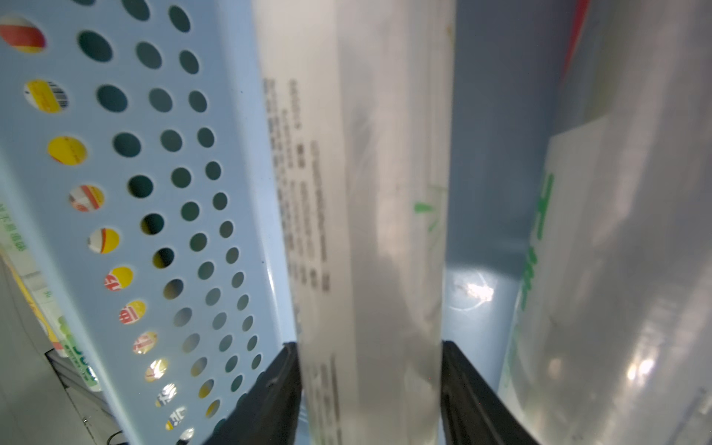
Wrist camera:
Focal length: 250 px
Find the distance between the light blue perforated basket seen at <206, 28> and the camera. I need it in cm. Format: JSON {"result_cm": 10.5}
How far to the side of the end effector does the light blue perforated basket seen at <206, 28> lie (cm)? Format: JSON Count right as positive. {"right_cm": -7.1}
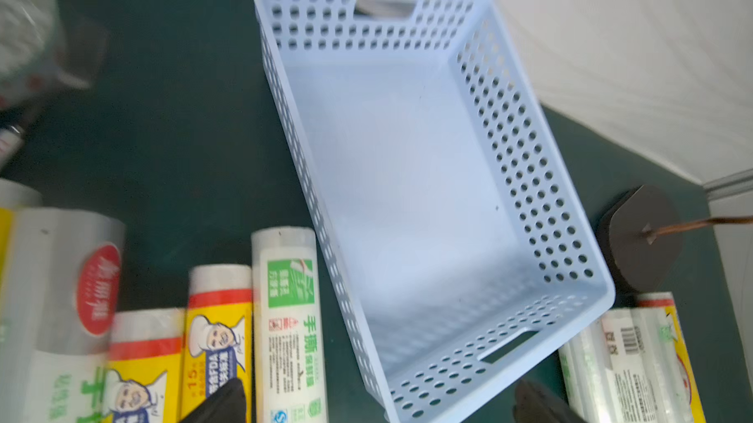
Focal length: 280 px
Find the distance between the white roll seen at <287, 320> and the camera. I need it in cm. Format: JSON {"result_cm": 19.1}
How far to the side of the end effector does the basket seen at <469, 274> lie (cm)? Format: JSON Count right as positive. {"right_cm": 9.2}
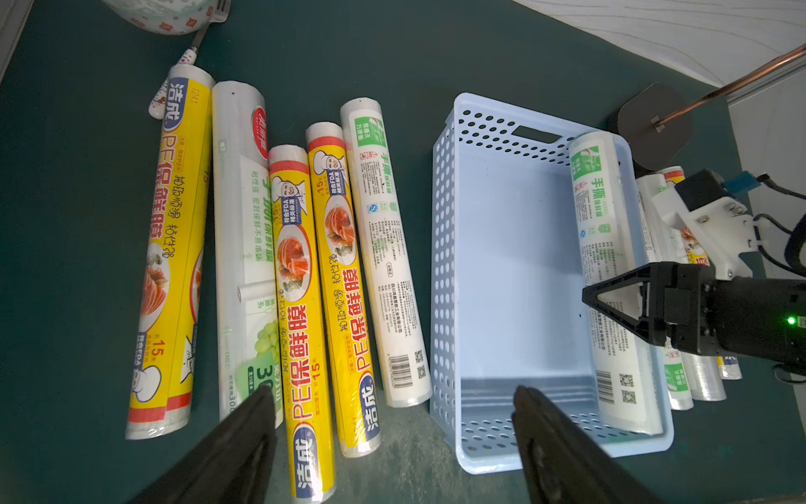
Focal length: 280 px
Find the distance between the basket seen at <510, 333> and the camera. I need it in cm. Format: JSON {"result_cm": 34.6}
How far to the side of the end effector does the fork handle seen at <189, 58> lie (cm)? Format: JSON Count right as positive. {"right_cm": -22.2}
